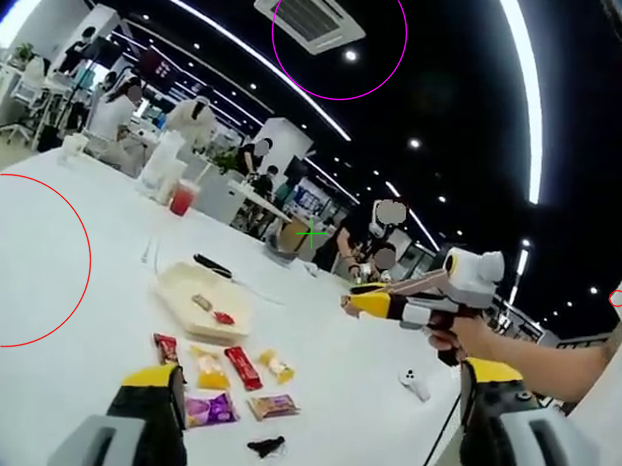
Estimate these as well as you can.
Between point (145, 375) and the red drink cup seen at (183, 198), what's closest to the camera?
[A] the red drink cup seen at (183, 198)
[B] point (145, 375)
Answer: B
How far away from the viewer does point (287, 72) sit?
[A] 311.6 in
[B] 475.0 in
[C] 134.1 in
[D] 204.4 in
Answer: C
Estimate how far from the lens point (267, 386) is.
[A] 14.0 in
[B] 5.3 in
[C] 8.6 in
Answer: A
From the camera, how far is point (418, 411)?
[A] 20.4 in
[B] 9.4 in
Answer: A
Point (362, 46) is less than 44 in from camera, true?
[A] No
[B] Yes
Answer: A
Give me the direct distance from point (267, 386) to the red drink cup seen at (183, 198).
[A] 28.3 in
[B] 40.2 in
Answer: A
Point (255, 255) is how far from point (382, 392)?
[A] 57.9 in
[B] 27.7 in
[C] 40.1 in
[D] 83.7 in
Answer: B
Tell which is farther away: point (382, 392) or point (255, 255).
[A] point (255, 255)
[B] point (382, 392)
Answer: A
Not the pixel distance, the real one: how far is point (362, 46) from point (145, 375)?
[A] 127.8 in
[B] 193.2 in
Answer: A
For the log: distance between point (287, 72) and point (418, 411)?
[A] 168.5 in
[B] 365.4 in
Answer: A
